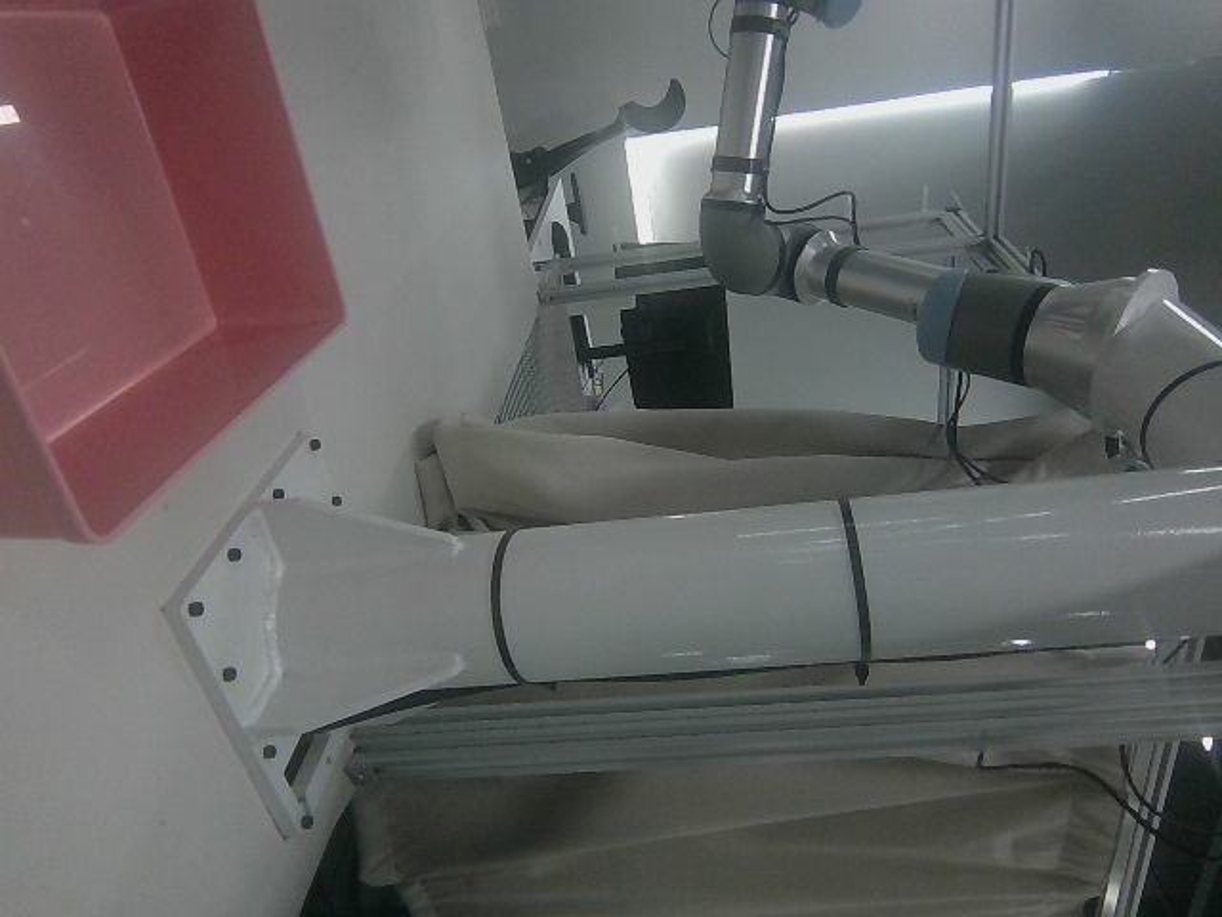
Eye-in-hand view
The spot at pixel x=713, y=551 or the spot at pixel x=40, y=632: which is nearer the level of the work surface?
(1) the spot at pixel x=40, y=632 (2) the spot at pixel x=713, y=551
1

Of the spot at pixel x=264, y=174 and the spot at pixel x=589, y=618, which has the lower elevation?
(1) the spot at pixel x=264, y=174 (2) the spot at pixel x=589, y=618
1

